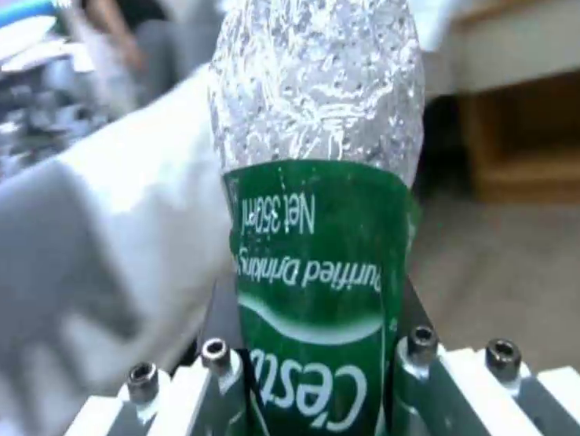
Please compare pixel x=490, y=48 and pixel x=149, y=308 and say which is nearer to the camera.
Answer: The closer one is pixel x=149, y=308.
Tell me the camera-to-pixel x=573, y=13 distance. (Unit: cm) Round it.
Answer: About 91 centimetres from the camera.
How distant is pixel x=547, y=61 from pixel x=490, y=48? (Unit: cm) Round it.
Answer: 14 centimetres or so.
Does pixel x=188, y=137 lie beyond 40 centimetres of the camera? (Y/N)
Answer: Y
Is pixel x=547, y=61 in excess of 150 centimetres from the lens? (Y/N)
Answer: N
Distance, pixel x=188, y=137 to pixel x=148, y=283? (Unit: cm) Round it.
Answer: Close to 19 centimetres.
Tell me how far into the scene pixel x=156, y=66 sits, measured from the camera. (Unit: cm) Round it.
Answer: I'd say 182 centimetres.
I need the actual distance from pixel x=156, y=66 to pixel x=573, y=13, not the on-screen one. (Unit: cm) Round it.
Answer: It's about 158 centimetres.
